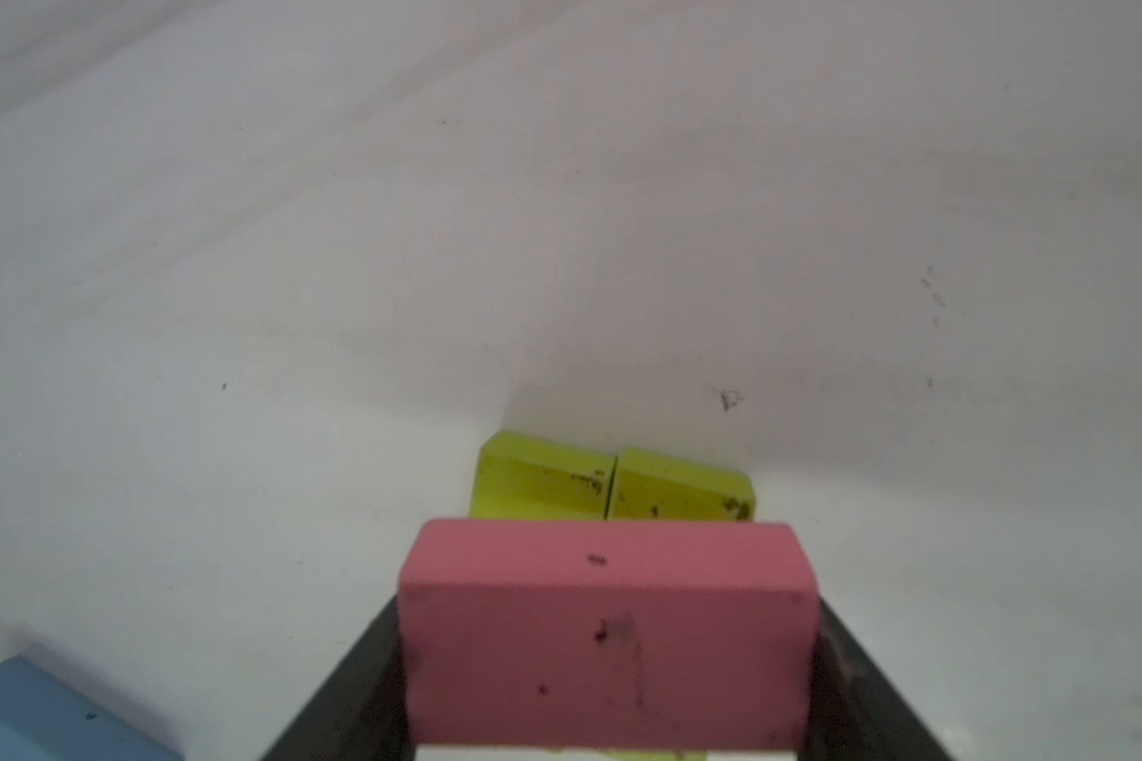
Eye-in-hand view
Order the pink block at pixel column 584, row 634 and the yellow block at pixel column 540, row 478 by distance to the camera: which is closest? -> The pink block
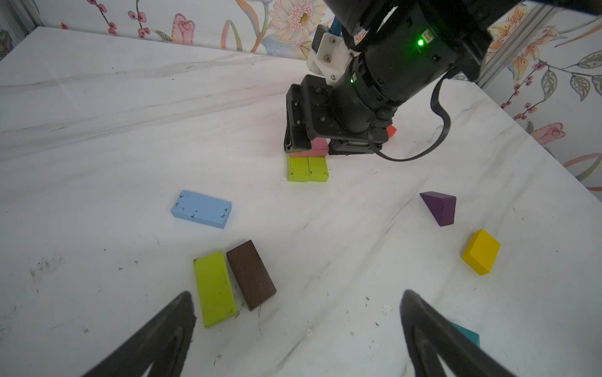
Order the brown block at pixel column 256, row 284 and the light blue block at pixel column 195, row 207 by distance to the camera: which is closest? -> The brown block
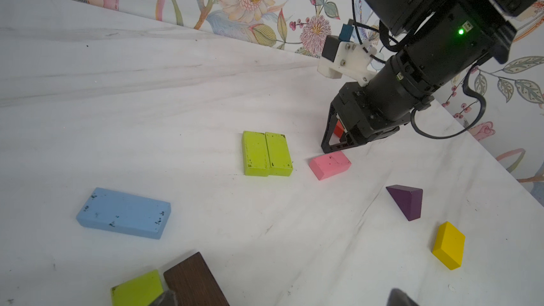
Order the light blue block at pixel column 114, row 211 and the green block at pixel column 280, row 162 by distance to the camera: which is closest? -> The light blue block
